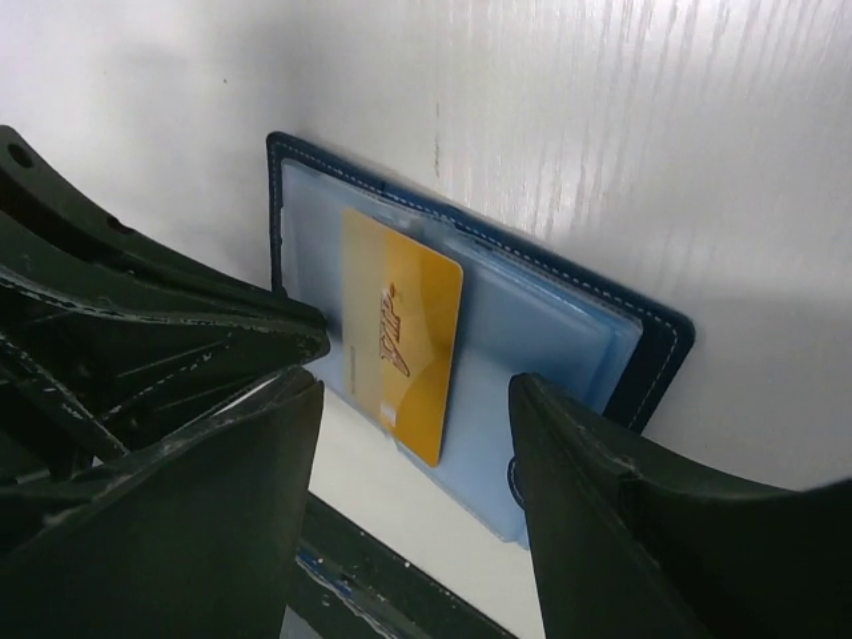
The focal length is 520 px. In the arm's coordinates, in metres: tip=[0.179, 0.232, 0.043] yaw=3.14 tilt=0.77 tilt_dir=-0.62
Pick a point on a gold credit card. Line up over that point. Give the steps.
Gold credit card: at (401, 285)
Spot straight below the gripper: (466, 345)
Gap right in the image ~ -0.024 m
Gap up in the image ~ 0.015 m
Image right, in the arm's axes = (cos(yaw), sin(yaw)) = (cos(3.14), sin(3.14)) = (-1.000, 0.002)
Image up, in the arm's axes = (-sin(yaw), cos(yaw)) = (-0.002, -1.000)
Move = gap right * image right + gap up * image up = -0.024 * (-1.000, 0.002) + 0.015 * (-0.002, -1.000) = (0.024, -0.015) m
Target = tip + move = (0.179, 0.232) + (0.024, -0.015) = (0.203, 0.217) m
Length of the move = sqrt(0.024**2 + (-0.015)**2) = 0.028 m
Already lined up (within 0.02 m)? 0.028 >= 0.02, so no
